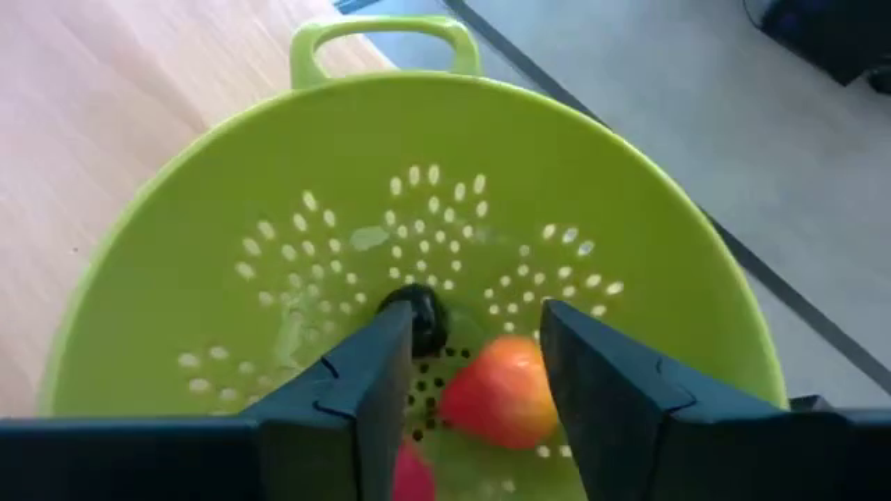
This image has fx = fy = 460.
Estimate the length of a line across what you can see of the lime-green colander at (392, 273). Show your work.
Actual size ~ 15.3 cm
Opposite edges: (123, 215), (777, 358)
Size in the image = sqrt((777 - 123)**2 + (358 - 215)**2) = 669 px
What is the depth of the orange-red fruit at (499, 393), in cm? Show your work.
Actual size ~ 3.2 cm
Opposite edges: (470, 363), (543, 439)
Size in the image = sqrt((543 - 470)**2 + (439 - 363)**2) = 105 px
Distance from the camera = focal length * actual size / size in the image = 460 * 3.2 / 105 = 14.0 cm
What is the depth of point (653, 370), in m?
0.07
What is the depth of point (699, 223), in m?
0.12
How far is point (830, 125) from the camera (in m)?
1.72
